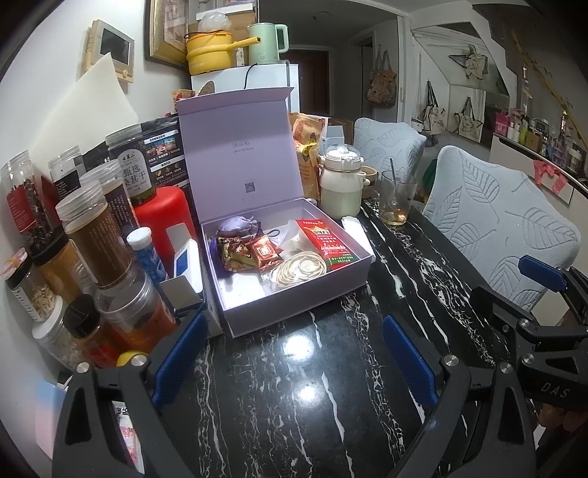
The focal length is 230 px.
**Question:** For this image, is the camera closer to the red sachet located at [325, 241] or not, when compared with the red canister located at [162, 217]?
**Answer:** No.

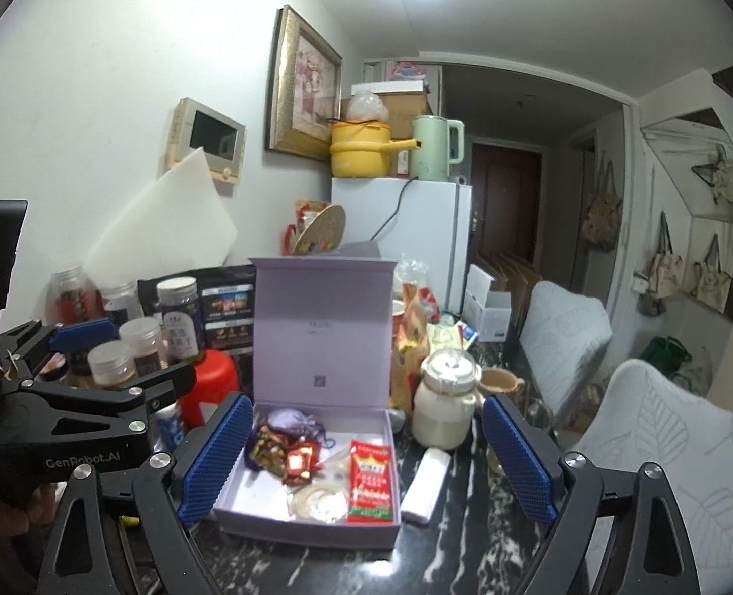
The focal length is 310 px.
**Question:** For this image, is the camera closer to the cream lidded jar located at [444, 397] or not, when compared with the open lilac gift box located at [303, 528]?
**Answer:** No.

